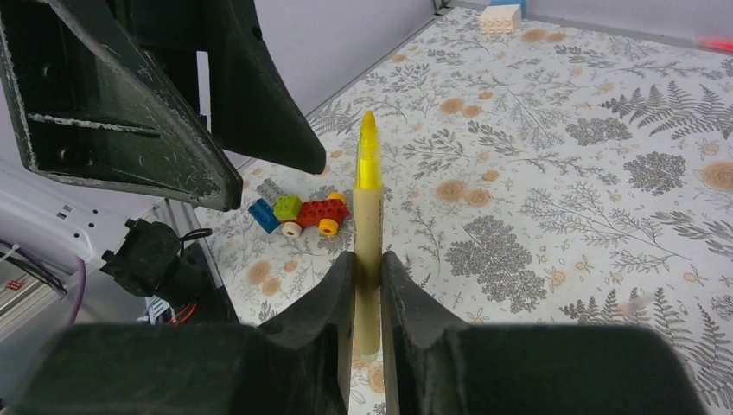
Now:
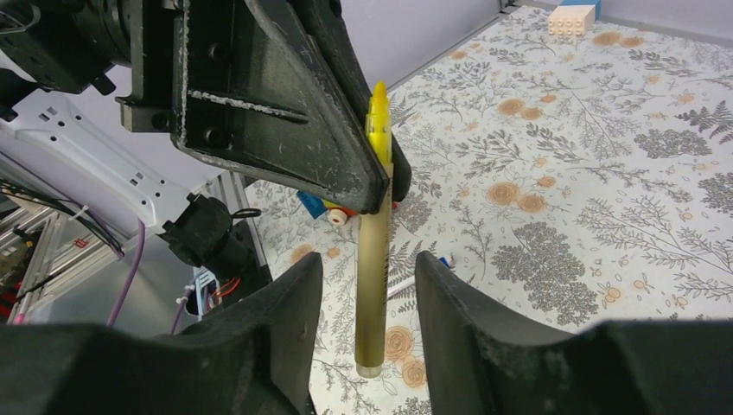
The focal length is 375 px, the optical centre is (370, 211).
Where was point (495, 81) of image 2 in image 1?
[435, 82]
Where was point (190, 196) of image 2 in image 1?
[129, 222]
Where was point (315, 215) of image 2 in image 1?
[269, 230]
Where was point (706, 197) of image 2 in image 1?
[631, 178]
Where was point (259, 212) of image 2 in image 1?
[211, 231]
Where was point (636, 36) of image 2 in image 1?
[559, 32]
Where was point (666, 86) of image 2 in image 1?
[588, 78]
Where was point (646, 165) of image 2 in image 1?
[578, 152]
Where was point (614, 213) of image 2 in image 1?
[553, 200]
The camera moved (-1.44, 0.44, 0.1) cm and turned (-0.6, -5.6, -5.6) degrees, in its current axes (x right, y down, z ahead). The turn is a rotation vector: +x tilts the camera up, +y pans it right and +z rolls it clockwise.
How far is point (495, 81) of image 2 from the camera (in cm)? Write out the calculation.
Same point in image 1: (435, 82)
Lens distortion: small
Corrected for the turn = (435, 82) rotated by (0.6, 5.6, 5.6) degrees = (487, 83)
Parallax in x = 487 − 495 = -8 px, too small to triangulate
Depth by eye ≈ 65.2 cm
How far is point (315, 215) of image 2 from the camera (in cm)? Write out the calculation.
Same point in image 1: (269, 230)
Lens distortion: small
Corrected for the turn = (269, 230) rotated by (0.6, 5.6, 5.6) degrees = (306, 218)
Parallax in x = 306 − 315 = -9 px, too small to triangulate
Depth by eye ≈ 60.5 cm
